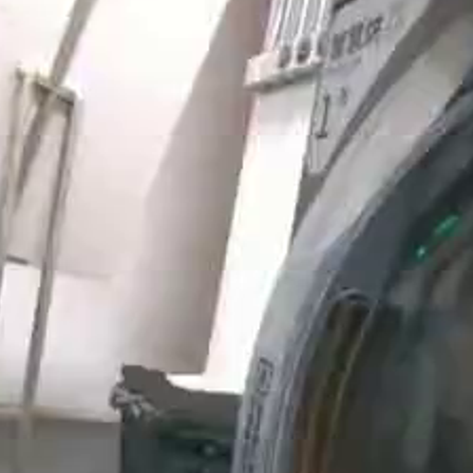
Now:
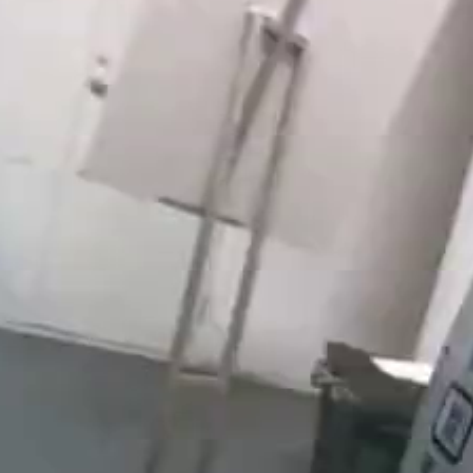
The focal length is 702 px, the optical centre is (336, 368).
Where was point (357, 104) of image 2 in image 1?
[130, 149]
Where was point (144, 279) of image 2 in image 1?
out of view
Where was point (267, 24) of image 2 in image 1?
[37, 80]
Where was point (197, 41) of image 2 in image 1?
out of view
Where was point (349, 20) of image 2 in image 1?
[115, 74]
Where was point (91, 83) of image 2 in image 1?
out of view
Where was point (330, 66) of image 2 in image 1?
[101, 116]
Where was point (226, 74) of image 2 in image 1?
[1, 125]
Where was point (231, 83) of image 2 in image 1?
[6, 133]
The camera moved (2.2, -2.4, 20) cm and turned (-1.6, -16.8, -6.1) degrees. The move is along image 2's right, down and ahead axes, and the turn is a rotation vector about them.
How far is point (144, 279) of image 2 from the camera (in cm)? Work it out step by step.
Match in image 1: out of view, so can't triangulate
Estimated depth ≈ 303.4 cm
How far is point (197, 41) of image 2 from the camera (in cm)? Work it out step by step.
Match in image 1: out of view, so can't triangulate
Estimated depth ≈ 130.2 cm
